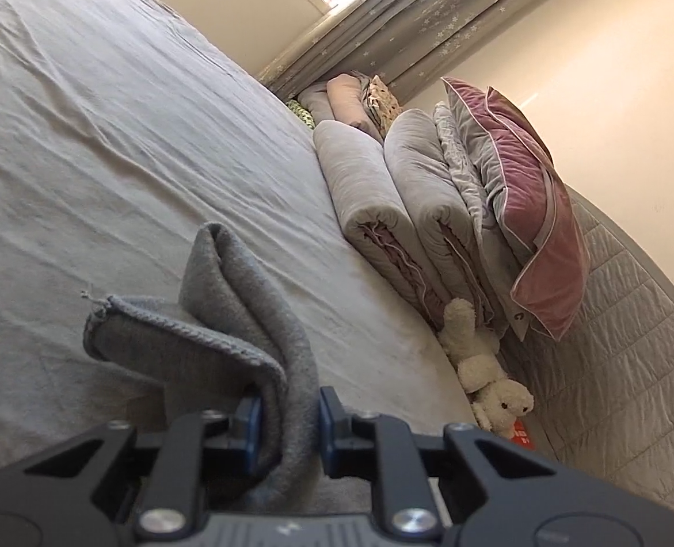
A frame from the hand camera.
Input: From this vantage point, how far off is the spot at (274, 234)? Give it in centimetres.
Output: 60.1 cm.
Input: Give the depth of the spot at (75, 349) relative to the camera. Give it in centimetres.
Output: 21.9 cm.
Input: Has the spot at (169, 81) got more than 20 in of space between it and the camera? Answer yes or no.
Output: Yes.
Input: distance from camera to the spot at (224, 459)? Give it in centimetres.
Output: 9.5 cm.
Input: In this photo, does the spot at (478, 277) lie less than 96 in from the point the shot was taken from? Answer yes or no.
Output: Yes.
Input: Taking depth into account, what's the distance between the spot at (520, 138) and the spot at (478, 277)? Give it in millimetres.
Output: 351 mm.
